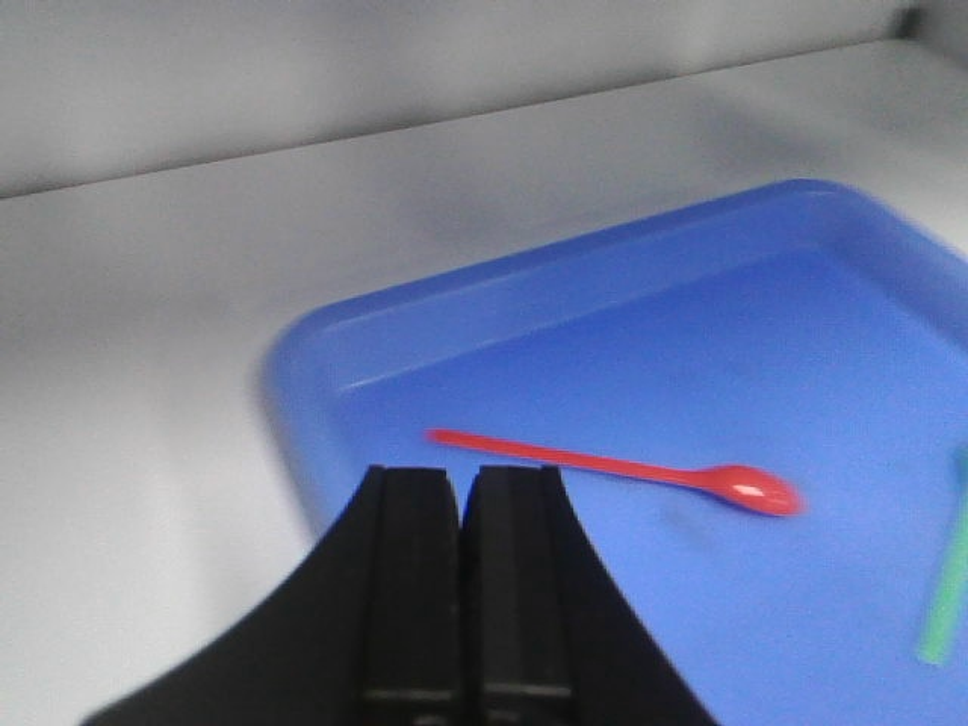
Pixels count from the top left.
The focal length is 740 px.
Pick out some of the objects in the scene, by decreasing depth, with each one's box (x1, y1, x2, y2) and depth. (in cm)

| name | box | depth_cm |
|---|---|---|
| blue tray | [268, 182, 968, 726] | 35.7 |
| red plastic spoon | [428, 428, 803, 516] | 28.1 |
| green plastic utensil | [917, 448, 968, 666] | 24.9 |

